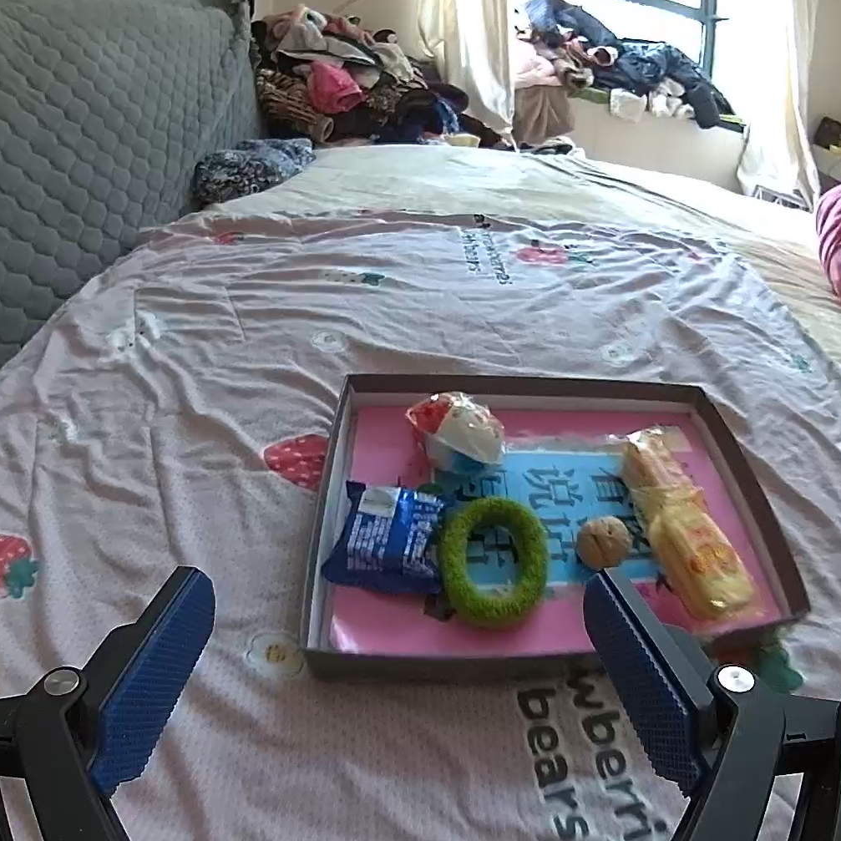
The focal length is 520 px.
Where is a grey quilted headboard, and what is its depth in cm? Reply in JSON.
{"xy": [24, 162], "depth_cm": 52.2}
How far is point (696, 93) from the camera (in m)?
1.99
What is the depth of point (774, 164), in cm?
196.9
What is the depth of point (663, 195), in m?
1.09
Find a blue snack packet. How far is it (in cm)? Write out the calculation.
Pixel: (386, 554)
Endpoints: (379, 591), (393, 487)
Size in the image = sqrt((393 - 379)^2 + (591 - 487)^2) = 105 px
Real size: about 6.4 cm
Depth = focal length * real size / size in the image = 520 * 6.4 / 105 = 31.7 cm
